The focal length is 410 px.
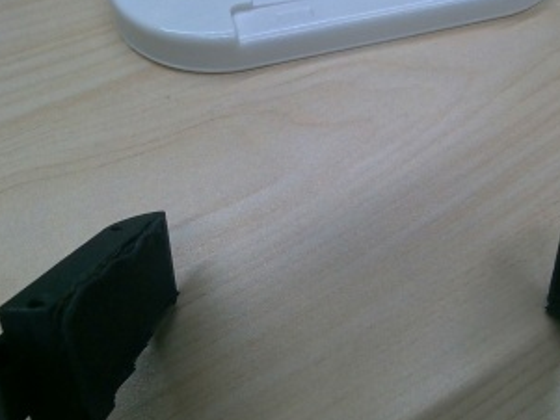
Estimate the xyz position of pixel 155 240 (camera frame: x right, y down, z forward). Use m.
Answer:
(-0.024, 0.006, 0.083)

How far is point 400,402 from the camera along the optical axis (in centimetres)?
8.6

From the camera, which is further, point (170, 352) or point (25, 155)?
point (25, 155)

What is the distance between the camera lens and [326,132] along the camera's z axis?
4.73 inches

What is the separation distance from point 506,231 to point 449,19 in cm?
7.8

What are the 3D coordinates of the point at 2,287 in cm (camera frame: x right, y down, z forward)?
(-6.9, 1.9, 10.9)

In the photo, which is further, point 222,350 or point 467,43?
point 467,43

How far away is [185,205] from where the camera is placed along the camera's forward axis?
0.11 metres

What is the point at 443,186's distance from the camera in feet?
0.35

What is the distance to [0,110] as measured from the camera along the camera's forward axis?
137 mm

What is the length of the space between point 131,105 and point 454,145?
10.0 cm

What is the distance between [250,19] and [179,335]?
96 mm

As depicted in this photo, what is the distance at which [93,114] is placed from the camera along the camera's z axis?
132mm

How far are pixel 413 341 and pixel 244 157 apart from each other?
0.07 metres

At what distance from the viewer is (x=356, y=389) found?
0.09 meters

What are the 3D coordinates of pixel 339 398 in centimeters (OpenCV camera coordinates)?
(1.3, 4.2, 8.8)

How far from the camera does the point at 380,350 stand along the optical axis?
3.58 inches

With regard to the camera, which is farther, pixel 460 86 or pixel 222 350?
pixel 460 86

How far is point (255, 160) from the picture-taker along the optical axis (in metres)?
0.12

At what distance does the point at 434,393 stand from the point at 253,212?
0.204 feet

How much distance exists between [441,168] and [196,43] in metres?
0.08
